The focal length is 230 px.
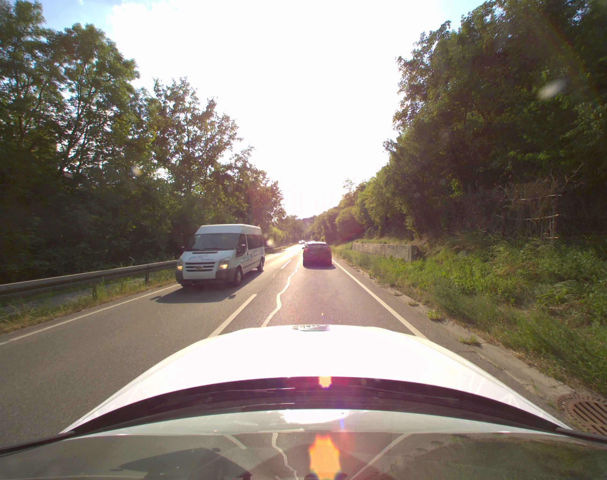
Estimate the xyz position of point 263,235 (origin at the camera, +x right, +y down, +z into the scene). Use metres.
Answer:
(-2.46, -0.16, 12.69)

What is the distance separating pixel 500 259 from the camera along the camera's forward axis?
19.4ft

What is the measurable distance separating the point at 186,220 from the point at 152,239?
5.01 meters

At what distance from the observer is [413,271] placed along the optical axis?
8.06 m

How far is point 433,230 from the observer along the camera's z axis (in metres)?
12.2

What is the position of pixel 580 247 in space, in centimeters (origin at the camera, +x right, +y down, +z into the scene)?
(642, 20, 535)

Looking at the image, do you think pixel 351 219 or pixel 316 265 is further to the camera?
pixel 351 219

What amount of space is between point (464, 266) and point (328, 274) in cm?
501

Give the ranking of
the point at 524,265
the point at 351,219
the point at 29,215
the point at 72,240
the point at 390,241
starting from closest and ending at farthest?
1. the point at 524,265
2. the point at 29,215
3. the point at 72,240
4. the point at 390,241
5. the point at 351,219

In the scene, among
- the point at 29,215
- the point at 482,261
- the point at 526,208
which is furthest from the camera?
the point at 29,215

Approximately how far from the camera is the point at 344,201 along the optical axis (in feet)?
159

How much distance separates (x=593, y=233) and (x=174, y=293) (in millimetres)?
12123

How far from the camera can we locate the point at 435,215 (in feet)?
38.8

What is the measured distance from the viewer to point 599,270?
168 inches

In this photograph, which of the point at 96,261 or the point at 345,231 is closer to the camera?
the point at 96,261

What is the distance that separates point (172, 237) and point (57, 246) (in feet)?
22.0

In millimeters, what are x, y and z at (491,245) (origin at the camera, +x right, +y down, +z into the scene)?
(5168, 179, 6375)

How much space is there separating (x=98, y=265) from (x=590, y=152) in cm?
1750

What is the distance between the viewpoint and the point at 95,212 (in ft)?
34.8

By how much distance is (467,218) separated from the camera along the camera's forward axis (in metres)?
8.80

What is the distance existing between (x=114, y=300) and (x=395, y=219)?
1756 cm

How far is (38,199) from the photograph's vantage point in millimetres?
8764
